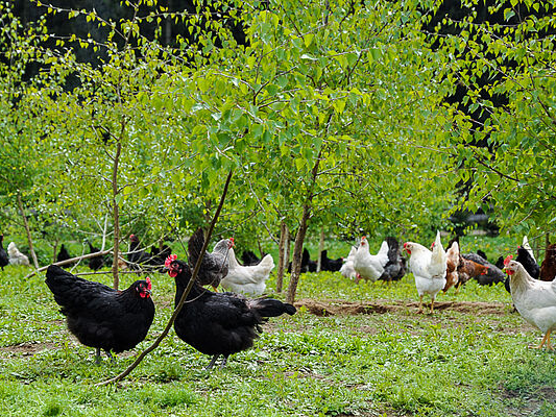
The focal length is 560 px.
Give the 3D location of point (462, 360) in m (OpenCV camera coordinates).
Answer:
(2.34, 1.92, 7.03)

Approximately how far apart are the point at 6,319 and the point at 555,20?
8.75 metres

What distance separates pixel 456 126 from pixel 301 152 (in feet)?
8.31

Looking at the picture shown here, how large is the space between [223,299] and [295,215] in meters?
3.50

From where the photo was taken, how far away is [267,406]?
5.21m

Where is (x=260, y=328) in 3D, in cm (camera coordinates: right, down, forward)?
(-21, 146, 679)

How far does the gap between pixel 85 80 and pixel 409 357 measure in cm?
778

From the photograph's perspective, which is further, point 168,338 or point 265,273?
point 265,273

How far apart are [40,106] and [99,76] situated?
641 cm

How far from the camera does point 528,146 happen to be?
495cm

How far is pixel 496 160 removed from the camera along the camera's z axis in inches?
230

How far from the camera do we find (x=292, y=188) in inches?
353

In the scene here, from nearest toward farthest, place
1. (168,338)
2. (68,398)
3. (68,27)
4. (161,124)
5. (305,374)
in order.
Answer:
(68,398) → (305,374) → (168,338) → (161,124) → (68,27)

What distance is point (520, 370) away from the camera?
21.2 ft

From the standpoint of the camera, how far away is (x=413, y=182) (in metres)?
10.3

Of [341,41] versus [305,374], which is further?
[341,41]

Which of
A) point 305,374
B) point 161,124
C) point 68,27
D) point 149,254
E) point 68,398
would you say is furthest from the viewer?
point 68,27

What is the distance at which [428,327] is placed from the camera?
938 centimetres

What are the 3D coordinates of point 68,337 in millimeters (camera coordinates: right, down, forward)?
(-2980, 1832, 8029)

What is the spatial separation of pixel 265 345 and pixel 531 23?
502 cm

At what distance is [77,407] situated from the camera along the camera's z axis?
4.81 meters

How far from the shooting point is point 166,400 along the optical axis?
520cm

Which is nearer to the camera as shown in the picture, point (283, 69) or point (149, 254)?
point (283, 69)
